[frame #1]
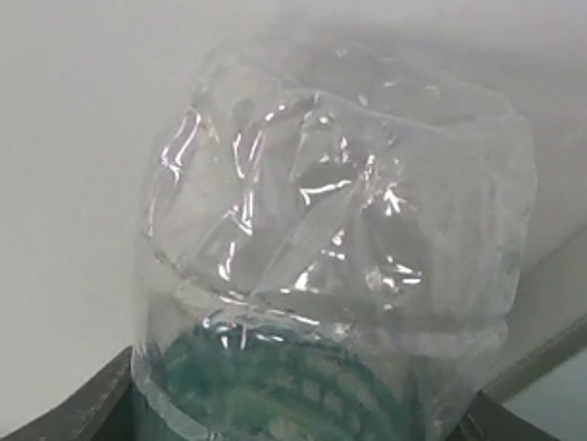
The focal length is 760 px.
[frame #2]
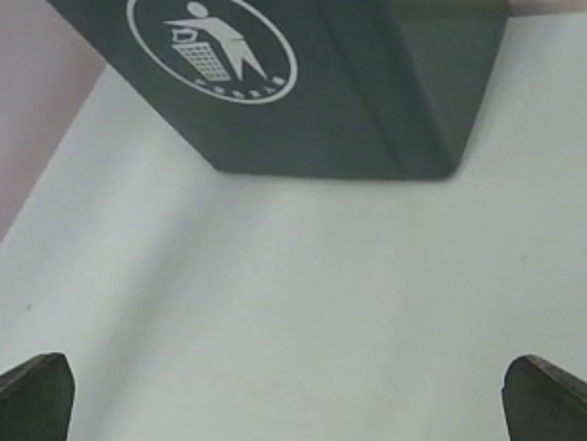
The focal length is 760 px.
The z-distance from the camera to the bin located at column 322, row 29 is 50.6 centimeters.
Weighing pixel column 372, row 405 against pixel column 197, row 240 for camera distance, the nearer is pixel column 372, row 405.
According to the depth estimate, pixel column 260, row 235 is 69.8 centimeters from the camera.
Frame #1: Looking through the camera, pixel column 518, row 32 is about 12.2 centimeters away.
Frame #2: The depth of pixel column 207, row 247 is 72.2 centimeters.
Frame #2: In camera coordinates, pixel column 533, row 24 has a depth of 69.8 centimeters.
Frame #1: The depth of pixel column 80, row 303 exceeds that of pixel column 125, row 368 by 4.3 centimeters.
